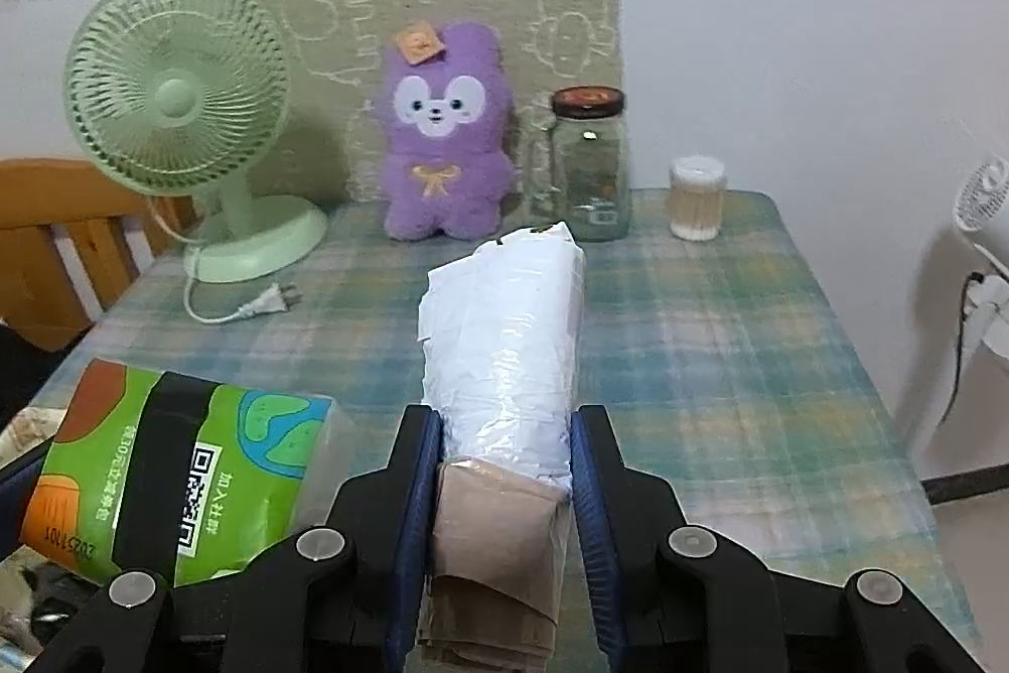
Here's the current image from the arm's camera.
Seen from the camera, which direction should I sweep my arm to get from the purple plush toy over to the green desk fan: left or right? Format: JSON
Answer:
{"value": "left"}
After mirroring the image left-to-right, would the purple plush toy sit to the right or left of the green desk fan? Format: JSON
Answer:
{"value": "left"}
